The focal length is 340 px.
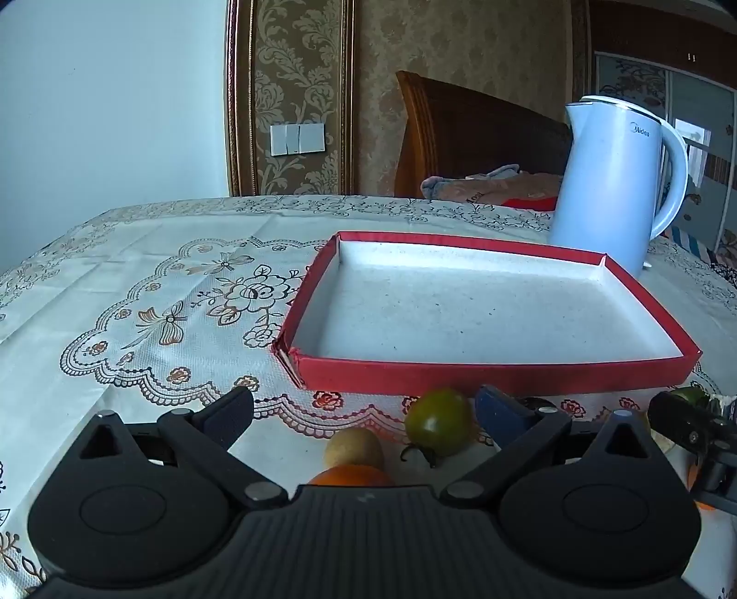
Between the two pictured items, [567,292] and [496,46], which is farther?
[496,46]

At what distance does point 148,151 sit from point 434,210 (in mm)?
758

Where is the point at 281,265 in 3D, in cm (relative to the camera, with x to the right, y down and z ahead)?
(-8.7, -4.3, 35.3)

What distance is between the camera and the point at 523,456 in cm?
7.0

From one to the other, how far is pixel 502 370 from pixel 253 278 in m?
0.246

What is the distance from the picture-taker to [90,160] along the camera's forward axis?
65.8 cm

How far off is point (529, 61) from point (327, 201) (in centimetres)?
191.2

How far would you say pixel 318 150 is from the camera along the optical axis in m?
0.953

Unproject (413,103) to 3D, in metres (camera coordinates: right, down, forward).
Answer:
(0.172, -0.708, 1.046)

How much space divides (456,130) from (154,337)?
51.38 inches

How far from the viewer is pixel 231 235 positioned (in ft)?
1.420

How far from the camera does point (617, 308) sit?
0.944ft

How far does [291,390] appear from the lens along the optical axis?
20.4cm

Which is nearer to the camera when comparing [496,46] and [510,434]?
[510,434]

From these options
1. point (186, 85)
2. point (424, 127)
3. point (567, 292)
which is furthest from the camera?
point (424, 127)

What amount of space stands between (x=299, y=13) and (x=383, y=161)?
62.2 cm

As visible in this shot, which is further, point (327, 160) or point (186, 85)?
point (327, 160)

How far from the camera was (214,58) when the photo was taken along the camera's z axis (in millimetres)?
657

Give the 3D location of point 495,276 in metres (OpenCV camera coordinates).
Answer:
(0.133, -0.031, 0.333)

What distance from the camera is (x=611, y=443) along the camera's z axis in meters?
0.072

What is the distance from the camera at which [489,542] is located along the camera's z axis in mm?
45

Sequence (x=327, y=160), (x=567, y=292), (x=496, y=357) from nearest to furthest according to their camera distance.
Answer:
(x=496, y=357), (x=567, y=292), (x=327, y=160)

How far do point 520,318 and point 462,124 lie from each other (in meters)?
1.228
